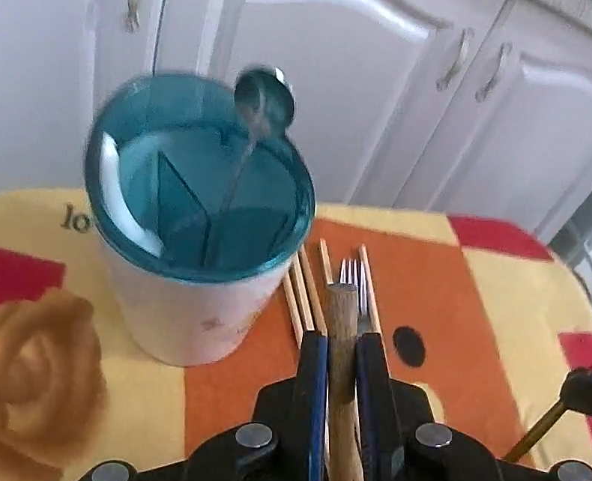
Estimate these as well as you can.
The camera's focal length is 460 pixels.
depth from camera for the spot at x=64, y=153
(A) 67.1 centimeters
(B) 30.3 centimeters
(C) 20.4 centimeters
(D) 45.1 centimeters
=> (A)
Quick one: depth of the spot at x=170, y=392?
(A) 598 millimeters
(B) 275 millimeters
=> (B)
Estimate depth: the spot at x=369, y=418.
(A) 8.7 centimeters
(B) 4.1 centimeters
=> (A)
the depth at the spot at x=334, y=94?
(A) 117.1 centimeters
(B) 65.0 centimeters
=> (B)
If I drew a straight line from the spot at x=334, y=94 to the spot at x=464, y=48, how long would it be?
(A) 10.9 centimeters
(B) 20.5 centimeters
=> (B)
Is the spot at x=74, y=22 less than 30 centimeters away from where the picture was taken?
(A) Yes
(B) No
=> (B)
